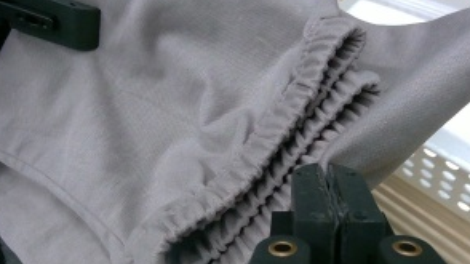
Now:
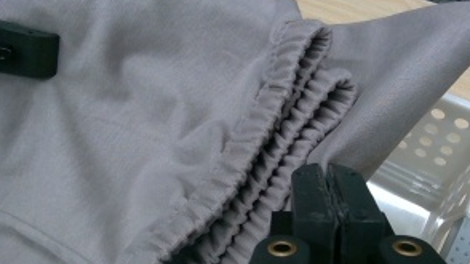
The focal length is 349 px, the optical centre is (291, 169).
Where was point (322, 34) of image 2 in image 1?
moved
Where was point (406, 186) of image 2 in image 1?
out of view
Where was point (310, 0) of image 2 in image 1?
out of view
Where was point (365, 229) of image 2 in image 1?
on the gripper
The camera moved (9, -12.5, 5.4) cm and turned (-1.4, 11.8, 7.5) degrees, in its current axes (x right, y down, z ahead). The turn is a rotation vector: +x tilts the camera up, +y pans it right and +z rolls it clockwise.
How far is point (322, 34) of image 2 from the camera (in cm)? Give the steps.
Match in image 1: it moved, so can't triangulate
Estimated depth ≈ 16.3 cm
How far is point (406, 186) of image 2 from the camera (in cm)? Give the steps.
Match in image 1: out of view, so can't triangulate
Estimated depth ≈ 26.8 cm
